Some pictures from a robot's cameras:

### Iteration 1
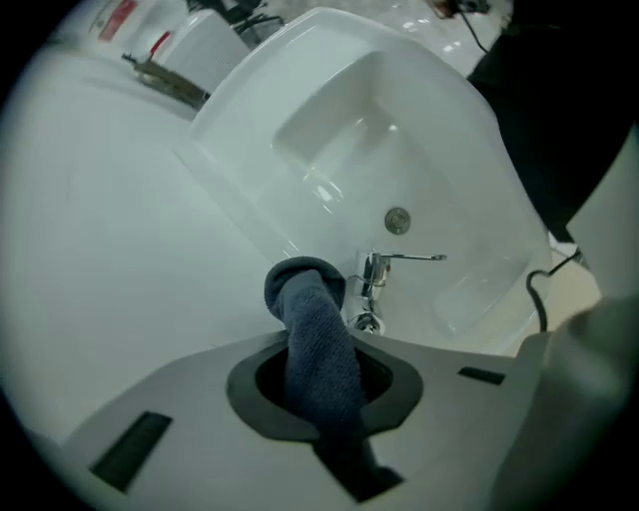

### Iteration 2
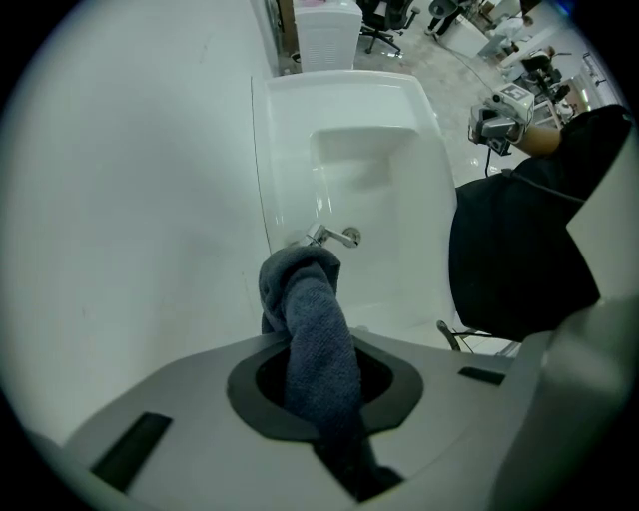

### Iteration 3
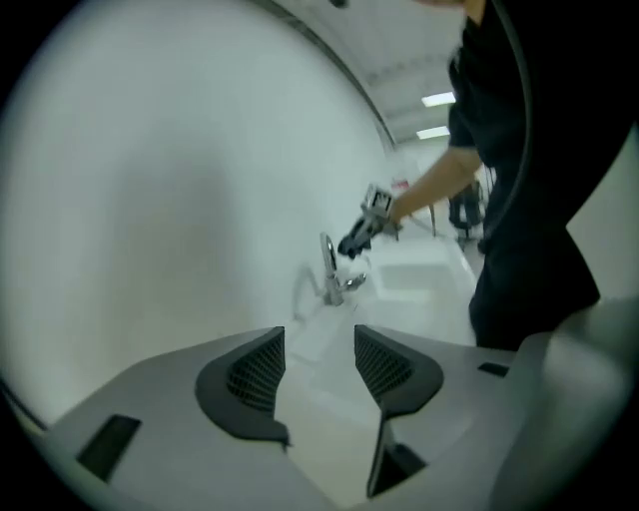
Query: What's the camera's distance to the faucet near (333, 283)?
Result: 47.8 centimetres
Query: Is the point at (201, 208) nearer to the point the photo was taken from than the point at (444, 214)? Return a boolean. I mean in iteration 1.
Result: true
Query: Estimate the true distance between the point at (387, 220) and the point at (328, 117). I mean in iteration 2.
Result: 36.5 centimetres
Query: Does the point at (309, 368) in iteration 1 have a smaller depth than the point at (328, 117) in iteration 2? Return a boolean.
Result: true
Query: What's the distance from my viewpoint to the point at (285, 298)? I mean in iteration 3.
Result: 41.7 centimetres
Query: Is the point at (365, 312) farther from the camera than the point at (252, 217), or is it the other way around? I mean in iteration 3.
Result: the point at (365, 312)
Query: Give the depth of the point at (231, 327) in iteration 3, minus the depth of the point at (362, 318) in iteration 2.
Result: -17.8 centimetres
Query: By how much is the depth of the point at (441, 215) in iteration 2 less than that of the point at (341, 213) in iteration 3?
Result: 35.6 centimetres
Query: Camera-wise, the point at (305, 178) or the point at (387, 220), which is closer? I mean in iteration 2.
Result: the point at (305, 178)
